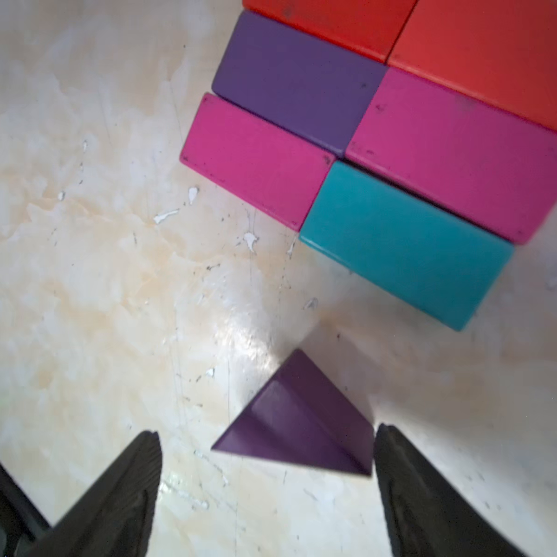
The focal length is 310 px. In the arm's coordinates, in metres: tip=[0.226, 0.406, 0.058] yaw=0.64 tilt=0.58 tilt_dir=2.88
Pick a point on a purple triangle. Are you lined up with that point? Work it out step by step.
Purple triangle: at (299, 424)
Spot straight below the gripper: (280, 427)
Offset right in the picture: about 0.006 m
Offset up in the picture: about 0.002 m
Picture right, in the arm's axes = (cos(yaw), sin(yaw)) = (cos(0.64), sin(0.64)) = (0.802, 0.597)
Picture up, in the arm's axes = (-sin(yaw), cos(yaw)) = (-0.597, 0.802)
Move = offset right * picture right + offset up * picture up = 0.006 * (0.802, 0.597) + 0.002 * (-0.597, 0.802) = (0.004, 0.005) m
Goal = tip + move = (0.226, 0.406) + (0.004, 0.005) = (0.230, 0.411) m
Distance to move = sqrt(0.004^2 + 0.005^2) = 0.006 m
Lined up (within 0.02 m)? 0.006 < 0.02, so yes
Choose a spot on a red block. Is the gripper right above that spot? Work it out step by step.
Red block: at (550, 61)
Spot straight below the gripper: (280, 427)
Offset right in the picture: about 0.074 m
Offset up in the picture: about 0.104 m
Picture right, in the arm's axes = (cos(yaw), sin(yaw)) = (cos(0.64), sin(0.64)) = (0.802, 0.597)
Picture up, in the arm's axes = (-sin(yaw), cos(yaw)) = (-0.597, 0.802)
Move = offset right * picture right + offset up * picture up = 0.074 * (0.802, 0.597) + 0.104 * (-0.597, 0.802) = (-0.003, 0.128) m
Goal = tip + move = (0.226, 0.406) + (-0.003, 0.128) = (0.223, 0.534) m
Distance to move = sqrt((-0.003)^2 + 0.128^2) = 0.128 m
Lined up (within 0.02 m)? 0.128 >= 0.02, so no
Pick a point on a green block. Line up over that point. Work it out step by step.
Green block: at (426, 256)
Spot straight below the gripper: (280, 427)
Offset right in the picture: about 0.044 m
Offset up in the picture: about 0.054 m
Picture right, in the arm's axes = (cos(yaw), sin(yaw)) = (cos(0.64), sin(0.64)) = (0.802, 0.597)
Picture up, in the arm's axes = (-sin(yaw), cos(yaw)) = (-0.597, 0.802)
Move = offset right * picture right + offset up * picture up = 0.044 * (0.802, 0.597) + 0.054 * (-0.597, 0.802) = (0.003, 0.070) m
Goal = tip + move = (0.226, 0.406) + (0.003, 0.070) = (0.229, 0.476) m
Distance to move = sqrt(0.003^2 + 0.070^2) = 0.070 m
Lined up to begin with (within 0.02 m)? 0.070 >= 0.02, so no
